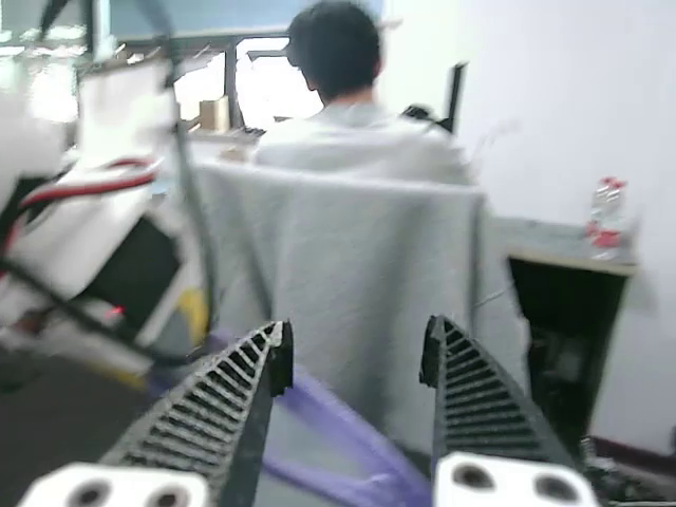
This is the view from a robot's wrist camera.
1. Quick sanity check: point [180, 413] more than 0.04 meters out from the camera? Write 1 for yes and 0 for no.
1
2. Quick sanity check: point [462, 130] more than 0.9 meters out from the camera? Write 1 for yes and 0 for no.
1
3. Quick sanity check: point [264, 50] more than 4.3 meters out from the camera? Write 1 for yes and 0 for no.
0
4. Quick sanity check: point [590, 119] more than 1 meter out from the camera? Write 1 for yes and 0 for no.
1
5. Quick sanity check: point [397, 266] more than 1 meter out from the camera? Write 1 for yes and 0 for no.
0
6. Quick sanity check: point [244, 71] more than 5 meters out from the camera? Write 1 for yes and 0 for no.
0
